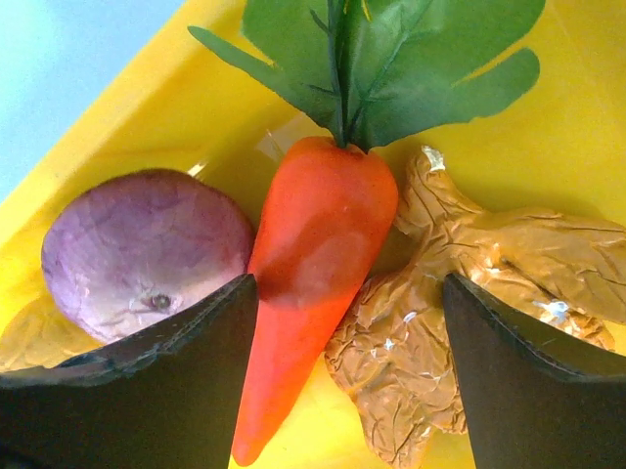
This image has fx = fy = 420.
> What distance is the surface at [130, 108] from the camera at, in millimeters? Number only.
156
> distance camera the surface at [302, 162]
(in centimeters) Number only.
12.9
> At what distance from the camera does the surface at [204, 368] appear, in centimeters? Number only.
10.0
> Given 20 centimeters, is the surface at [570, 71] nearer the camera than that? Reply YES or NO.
YES
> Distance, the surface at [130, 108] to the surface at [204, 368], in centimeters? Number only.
10.2
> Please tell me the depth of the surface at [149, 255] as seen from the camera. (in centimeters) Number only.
13.7
